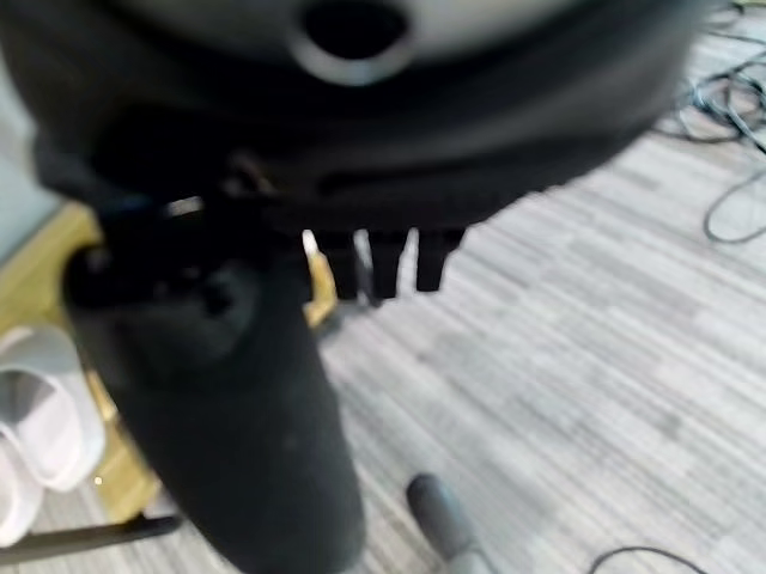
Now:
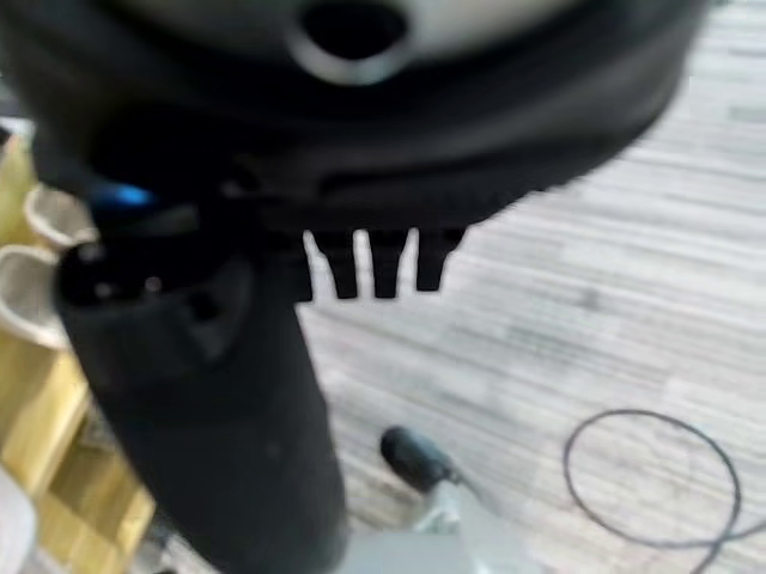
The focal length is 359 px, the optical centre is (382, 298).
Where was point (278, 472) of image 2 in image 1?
on the gripper
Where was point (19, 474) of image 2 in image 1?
hidden
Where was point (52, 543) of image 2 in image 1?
hidden
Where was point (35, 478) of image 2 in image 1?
hidden
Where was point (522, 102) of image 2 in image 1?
on the gripper
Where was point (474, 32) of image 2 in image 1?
on the gripper
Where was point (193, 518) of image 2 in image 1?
on the gripper
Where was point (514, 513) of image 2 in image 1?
out of view
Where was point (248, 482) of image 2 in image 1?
on the gripper
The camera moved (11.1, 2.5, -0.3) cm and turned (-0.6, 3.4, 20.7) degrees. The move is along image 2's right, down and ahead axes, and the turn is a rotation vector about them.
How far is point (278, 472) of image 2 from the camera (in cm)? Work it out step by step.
In image 1: it moves with the camera, so can't triangulate
Estimated depth ≈ 6.1 cm
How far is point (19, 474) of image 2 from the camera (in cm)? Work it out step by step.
In image 1: hidden, so can't triangulate
Estimated depth ≈ 35.7 cm
